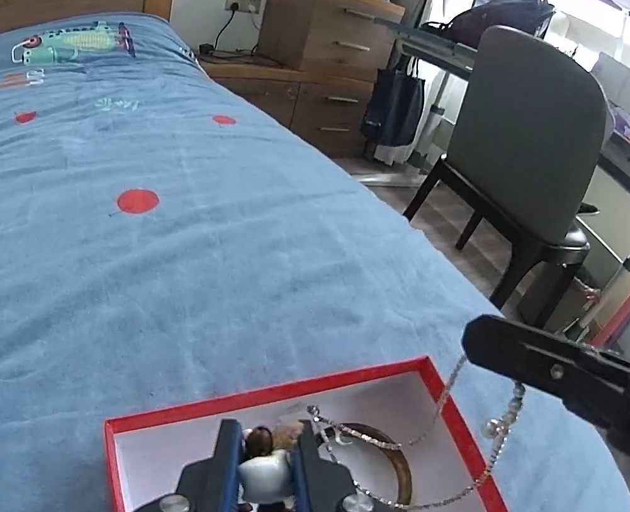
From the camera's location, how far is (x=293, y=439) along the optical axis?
0.105 metres

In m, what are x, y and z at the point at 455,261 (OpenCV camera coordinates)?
(0.535, 0.003, 1.402)

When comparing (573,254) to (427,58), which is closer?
(573,254)

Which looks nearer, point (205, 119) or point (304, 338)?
point (304, 338)

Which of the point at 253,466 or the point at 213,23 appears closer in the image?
the point at 253,466

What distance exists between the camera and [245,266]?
12.52 inches

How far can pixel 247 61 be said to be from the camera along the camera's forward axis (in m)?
1.470

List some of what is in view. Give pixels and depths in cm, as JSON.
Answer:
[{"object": "red tray", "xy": [272, 394], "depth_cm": 20.0}]

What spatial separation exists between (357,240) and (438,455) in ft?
0.752

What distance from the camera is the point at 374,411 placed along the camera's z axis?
0.773ft

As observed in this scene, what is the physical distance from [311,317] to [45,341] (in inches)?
7.74

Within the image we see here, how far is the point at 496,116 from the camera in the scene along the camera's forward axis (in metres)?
0.837

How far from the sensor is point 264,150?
21.32 inches

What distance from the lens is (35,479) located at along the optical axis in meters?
0.140

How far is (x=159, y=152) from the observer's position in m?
0.465

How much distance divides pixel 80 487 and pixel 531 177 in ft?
3.163

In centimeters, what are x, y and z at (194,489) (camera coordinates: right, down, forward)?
(-2.8, 5.4, 7.5)

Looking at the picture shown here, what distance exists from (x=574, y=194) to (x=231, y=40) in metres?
1.548
